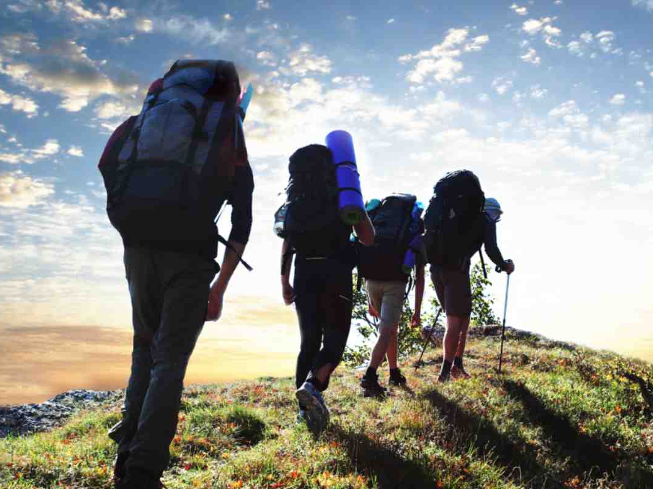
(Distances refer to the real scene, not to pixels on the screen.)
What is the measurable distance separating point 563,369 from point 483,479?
6586 millimetres

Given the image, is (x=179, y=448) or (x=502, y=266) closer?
(x=179, y=448)

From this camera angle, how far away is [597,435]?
20.0 feet

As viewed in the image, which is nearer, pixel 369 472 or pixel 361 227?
pixel 369 472

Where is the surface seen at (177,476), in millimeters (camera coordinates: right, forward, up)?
(-1355, 4543, -2113)

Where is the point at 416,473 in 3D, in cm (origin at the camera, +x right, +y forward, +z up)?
(72, 403, -184)

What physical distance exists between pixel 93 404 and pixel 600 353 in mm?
13821

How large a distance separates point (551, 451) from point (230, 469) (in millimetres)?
3528

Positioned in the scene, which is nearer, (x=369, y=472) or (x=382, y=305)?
(x=369, y=472)

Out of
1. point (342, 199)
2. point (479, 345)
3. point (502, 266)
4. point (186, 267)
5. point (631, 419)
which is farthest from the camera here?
point (479, 345)

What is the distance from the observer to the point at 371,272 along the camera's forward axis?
743 centimetres

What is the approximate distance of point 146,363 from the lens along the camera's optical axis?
12.3 feet

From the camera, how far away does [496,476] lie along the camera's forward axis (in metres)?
4.23

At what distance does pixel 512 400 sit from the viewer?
22.2ft

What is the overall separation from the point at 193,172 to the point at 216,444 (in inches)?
140

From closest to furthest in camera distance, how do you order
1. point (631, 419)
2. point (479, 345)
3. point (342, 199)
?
point (342, 199) → point (631, 419) → point (479, 345)

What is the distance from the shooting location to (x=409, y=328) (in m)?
23.2

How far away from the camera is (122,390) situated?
1246cm

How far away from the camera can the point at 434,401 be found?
617cm

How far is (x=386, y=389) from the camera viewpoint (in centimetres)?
803

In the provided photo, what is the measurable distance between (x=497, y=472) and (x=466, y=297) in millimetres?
3859

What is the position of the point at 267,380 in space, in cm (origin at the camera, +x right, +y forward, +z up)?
(-152, 1278, -348)

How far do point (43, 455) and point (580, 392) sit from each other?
23.8ft
